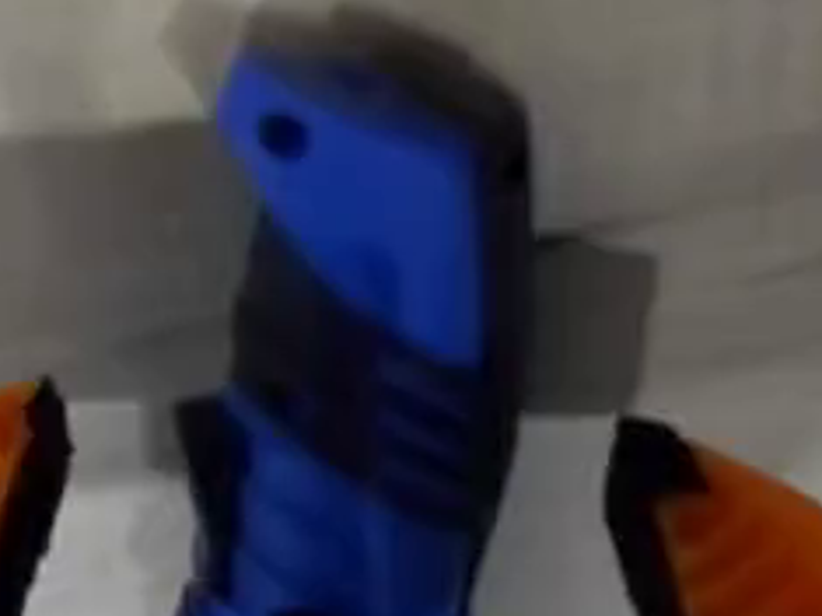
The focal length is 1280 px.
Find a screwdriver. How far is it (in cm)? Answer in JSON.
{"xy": [355, 523], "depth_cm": 19.4}
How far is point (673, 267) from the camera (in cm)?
21.9
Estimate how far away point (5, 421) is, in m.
0.152
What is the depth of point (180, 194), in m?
0.205
